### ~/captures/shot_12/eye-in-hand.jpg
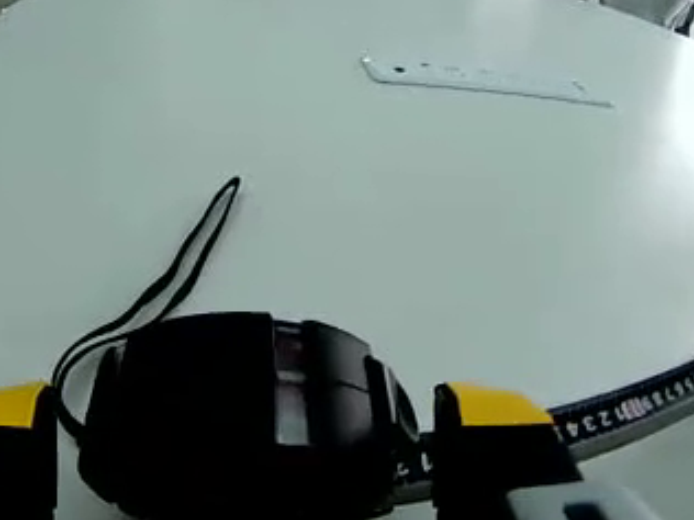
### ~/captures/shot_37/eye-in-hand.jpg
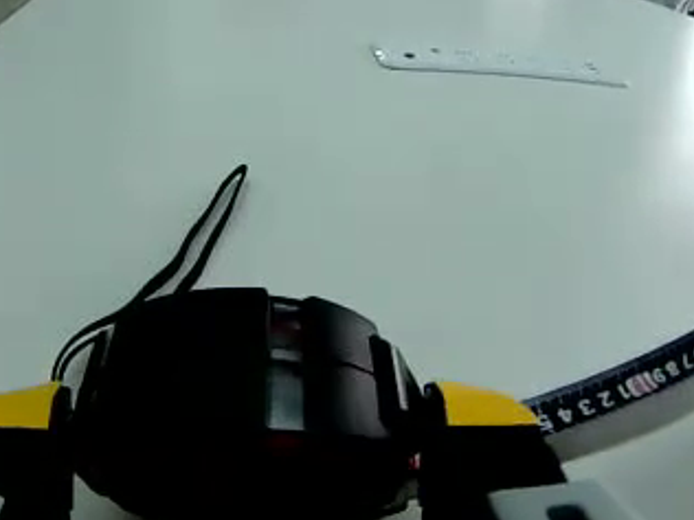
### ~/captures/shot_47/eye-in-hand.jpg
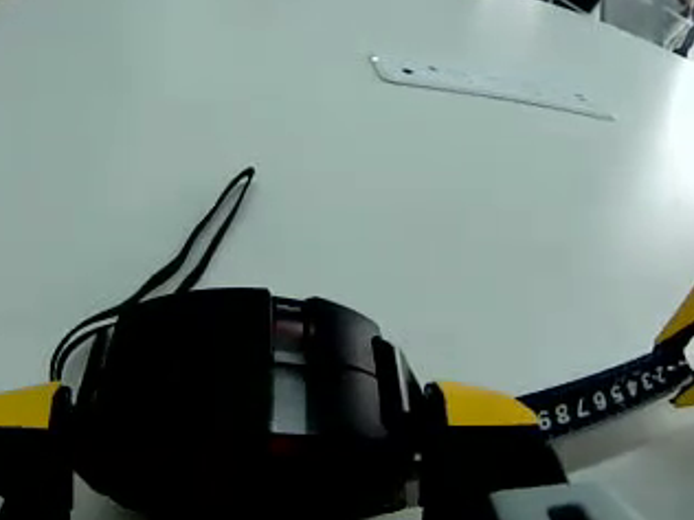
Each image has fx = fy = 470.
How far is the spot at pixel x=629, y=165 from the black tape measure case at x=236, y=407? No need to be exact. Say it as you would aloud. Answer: Four hundred thirty-seven millimetres.
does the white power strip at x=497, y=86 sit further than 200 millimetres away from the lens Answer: Yes.
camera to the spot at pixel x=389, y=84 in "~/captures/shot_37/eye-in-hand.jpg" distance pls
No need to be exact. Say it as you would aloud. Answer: Three hundred forty-eight millimetres.
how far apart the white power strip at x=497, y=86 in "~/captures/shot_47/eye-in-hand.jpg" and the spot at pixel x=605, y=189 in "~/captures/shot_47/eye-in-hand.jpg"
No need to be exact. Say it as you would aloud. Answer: One hundred sixty-four millimetres.
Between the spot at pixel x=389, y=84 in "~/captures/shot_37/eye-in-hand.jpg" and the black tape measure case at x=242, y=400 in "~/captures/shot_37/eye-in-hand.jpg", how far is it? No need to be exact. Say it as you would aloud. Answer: Three hundred nineteen millimetres.
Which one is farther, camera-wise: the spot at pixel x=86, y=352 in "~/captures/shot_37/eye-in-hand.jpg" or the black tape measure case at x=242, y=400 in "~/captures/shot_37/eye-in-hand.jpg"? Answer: The spot at pixel x=86, y=352 in "~/captures/shot_37/eye-in-hand.jpg".
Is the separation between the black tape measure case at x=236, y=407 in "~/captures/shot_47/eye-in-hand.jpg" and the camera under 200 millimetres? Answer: Yes.
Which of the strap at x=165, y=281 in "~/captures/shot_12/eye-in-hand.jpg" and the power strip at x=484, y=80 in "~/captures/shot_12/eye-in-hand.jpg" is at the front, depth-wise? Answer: The strap.
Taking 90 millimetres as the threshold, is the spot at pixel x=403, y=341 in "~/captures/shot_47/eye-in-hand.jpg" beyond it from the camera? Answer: Yes.
